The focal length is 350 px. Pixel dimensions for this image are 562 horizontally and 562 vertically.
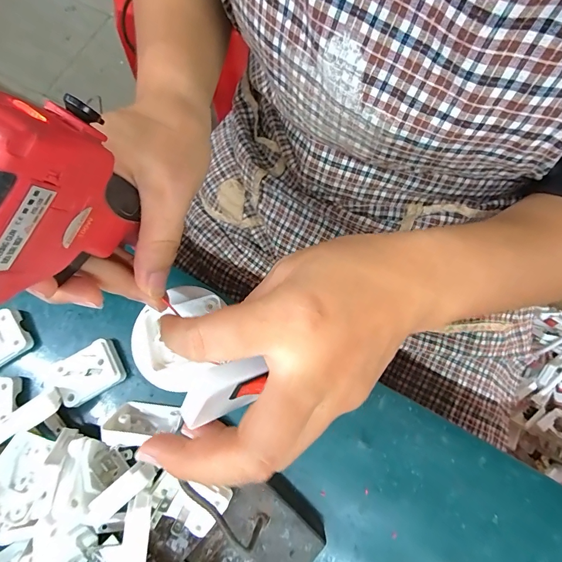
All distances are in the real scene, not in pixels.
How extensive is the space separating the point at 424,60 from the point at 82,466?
0.307 meters

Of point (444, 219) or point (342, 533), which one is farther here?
point (444, 219)

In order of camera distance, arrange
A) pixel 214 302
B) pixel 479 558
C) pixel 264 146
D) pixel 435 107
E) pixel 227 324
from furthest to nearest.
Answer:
1. pixel 264 146
2. pixel 479 558
3. pixel 214 302
4. pixel 435 107
5. pixel 227 324

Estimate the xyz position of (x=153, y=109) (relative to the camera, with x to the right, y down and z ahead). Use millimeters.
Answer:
(-68, -92, 187)

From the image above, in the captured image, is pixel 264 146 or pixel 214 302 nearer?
pixel 214 302

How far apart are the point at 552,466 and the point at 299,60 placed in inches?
25.66

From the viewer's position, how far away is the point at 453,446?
25.8 cm

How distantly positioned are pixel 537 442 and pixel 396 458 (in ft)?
1.447

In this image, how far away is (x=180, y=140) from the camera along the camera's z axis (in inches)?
7.15

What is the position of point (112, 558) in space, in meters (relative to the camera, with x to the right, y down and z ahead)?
(-0.107, 0.176, 0.221)

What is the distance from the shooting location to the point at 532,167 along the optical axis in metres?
0.202

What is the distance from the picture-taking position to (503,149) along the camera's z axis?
18.9 cm

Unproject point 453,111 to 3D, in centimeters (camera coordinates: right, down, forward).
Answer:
(8.5, -8.4, 17.2)

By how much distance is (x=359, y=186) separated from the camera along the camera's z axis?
29.5 cm

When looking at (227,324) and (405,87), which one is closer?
(227,324)

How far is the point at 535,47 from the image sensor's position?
0.142 meters

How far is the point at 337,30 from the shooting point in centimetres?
17.5

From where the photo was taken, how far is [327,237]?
34.5 cm

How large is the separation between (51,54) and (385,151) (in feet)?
5.124

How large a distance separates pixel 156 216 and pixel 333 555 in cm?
25.5

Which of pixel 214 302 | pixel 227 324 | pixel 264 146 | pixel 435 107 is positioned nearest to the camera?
pixel 227 324

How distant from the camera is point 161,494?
0.736ft

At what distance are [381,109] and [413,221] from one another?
0.121 metres
